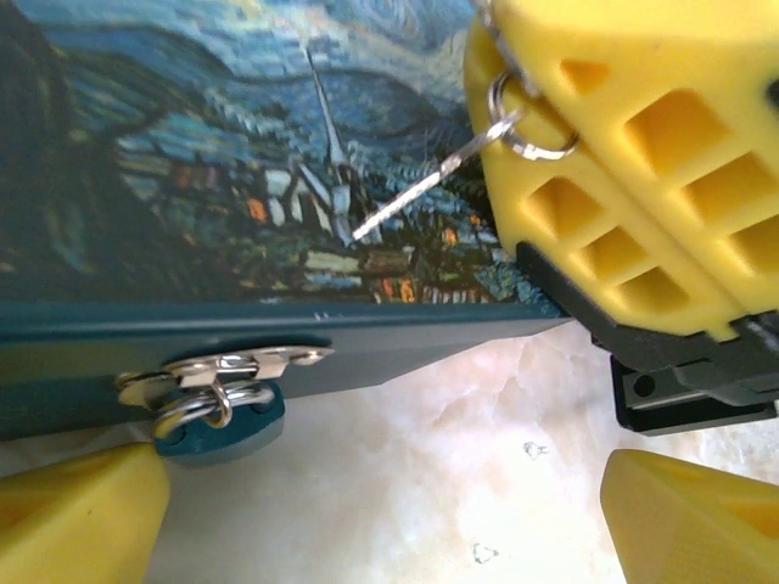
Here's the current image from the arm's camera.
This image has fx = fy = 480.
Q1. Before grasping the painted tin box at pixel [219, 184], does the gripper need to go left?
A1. Yes.

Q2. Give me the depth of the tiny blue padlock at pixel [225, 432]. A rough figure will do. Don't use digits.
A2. Nine centimetres.

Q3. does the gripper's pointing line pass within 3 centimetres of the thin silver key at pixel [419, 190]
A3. No.

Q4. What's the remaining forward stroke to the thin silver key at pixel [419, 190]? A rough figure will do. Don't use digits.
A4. One centimetre.

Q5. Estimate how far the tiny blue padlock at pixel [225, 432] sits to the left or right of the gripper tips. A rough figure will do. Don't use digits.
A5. Left three centimetres.

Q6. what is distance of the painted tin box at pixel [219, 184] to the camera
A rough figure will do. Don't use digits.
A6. Six centimetres.

